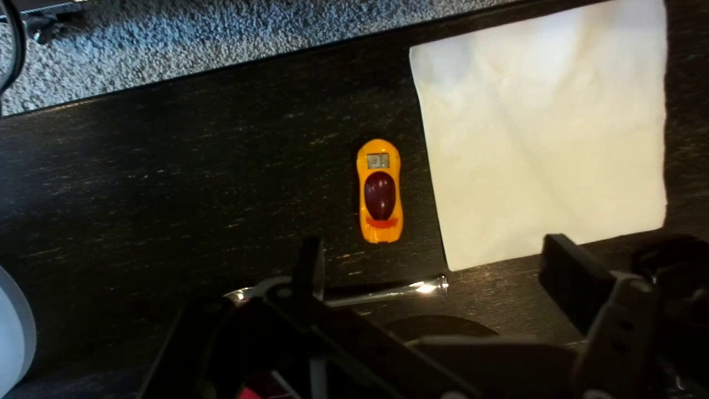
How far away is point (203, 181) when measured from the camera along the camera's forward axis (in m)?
0.297

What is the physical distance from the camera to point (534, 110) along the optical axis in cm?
28.1

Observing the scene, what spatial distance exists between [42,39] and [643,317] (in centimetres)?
79.1

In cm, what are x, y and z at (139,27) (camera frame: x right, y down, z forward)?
(-33.4, -26.7, 62.3)

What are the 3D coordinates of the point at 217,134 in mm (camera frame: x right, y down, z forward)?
(-99, -48, 288)

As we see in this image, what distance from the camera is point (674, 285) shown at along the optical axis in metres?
0.305

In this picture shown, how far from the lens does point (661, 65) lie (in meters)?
0.273

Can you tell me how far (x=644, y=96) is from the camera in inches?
10.98

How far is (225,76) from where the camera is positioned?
27.7 centimetres

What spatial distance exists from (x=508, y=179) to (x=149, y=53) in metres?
0.590

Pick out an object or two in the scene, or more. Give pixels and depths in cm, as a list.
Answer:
- black table [221, 167]: 29.4 cm
- shiny metal utensil [396, 291]: 31.8 cm

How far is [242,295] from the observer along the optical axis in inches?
12.44

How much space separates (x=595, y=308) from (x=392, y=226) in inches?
6.57

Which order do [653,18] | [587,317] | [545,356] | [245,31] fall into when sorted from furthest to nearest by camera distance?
[245,31] → [653,18] → [587,317] → [545,356]

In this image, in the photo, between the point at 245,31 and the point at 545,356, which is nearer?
the point at 545,356

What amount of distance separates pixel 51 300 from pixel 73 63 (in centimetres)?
48.0

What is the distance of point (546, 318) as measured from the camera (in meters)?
0.328

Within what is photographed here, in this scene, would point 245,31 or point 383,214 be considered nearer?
point 383,214
